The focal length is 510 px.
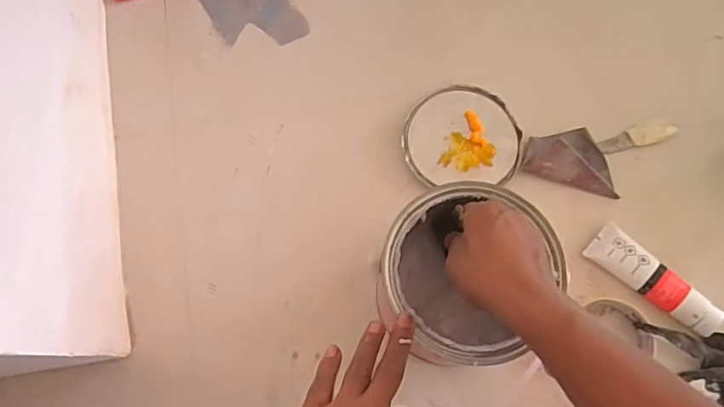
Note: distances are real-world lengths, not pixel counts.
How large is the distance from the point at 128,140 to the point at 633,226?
0.611 metres

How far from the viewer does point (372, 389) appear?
0.357m

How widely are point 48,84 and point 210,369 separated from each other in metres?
0.340

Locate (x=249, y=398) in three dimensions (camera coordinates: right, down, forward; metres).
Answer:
(-0.120, 0.208, 0.549)

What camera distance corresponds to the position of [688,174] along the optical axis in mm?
619

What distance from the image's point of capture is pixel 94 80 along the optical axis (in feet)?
2.012

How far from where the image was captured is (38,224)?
452 millimetres

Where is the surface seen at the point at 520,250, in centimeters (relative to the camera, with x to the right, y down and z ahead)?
(11.5, 3.4, 37.3)

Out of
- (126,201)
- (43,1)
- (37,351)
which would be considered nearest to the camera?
(37,351)

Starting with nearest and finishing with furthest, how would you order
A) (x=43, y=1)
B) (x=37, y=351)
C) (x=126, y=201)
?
1. (x=37, y=351)
2. (x=43, y=1)
3. (x=126, y=201)

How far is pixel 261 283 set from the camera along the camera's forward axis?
585 mm

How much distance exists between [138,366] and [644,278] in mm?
554

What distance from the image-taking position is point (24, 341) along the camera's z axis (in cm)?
39.1

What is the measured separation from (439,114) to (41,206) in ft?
1.414

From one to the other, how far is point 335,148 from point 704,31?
51.7 cm

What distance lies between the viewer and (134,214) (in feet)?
1.993

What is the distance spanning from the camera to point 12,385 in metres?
0.541

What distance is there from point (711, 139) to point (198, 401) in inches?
26.29

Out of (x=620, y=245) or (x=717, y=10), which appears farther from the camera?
(x=717, y=10)

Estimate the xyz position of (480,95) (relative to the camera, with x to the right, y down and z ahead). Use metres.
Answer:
(0.147, -0.133, 0.636)

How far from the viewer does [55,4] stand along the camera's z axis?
55.8 centimetres

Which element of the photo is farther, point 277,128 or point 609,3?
point 609,3

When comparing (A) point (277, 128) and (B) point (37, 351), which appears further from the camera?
(A) point (277, 128)
